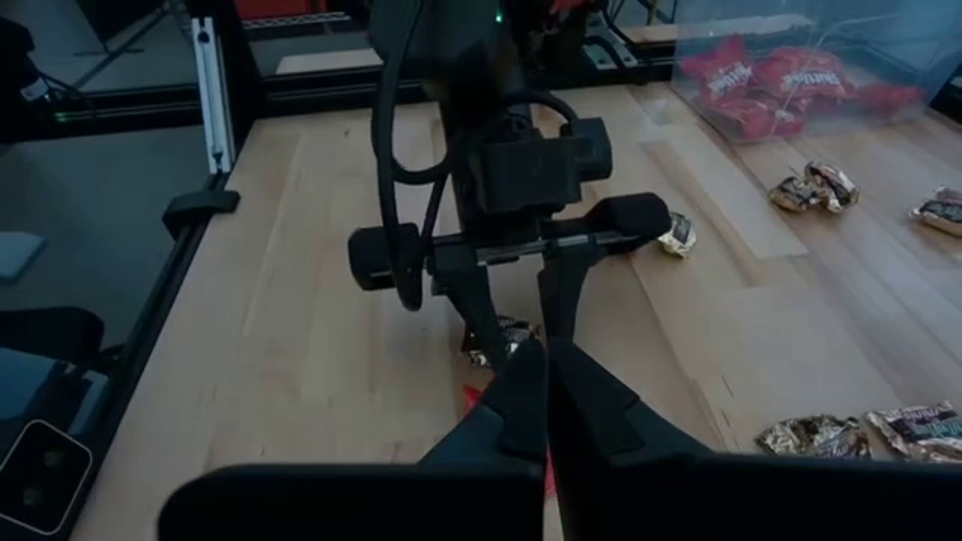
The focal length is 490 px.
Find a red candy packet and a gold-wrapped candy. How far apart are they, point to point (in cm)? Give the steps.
Red candy packet: pixel (719, 68), depth: about 46.5 cm
Gold-wrapped candy: pixel (686, 238), depth: about 35.8 cm
Gap across the image: about 18.7 cm
Depth gap = 46.5 - 35.8 = 10.7 cm
Distance = sqrt(gap across the image^2 + depth gap^2) = sqrt(18.7^2 + 10.7^2) = 21.5 cm
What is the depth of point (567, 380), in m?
0.081
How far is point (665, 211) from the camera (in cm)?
28.6
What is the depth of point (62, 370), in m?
0.262
